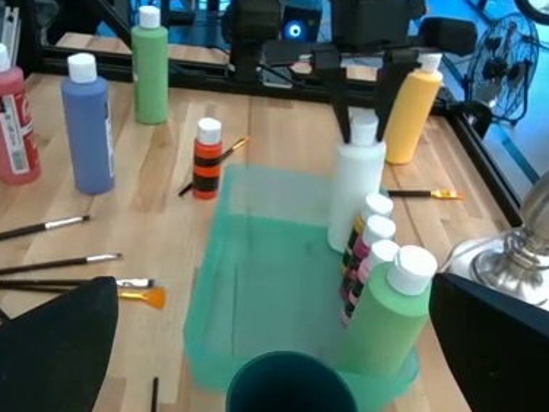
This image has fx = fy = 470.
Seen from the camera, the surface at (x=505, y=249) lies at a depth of 49 cm.
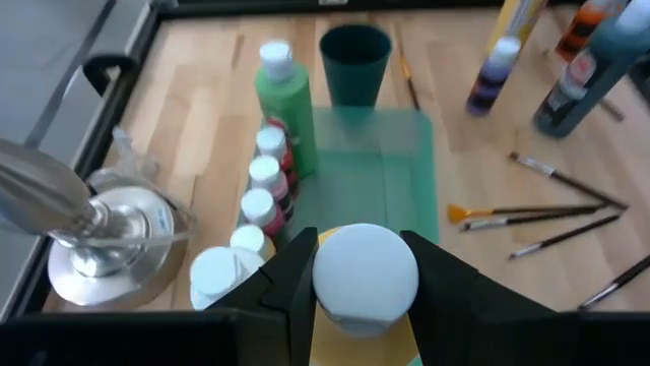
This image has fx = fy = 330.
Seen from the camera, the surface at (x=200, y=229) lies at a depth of 37 cm.
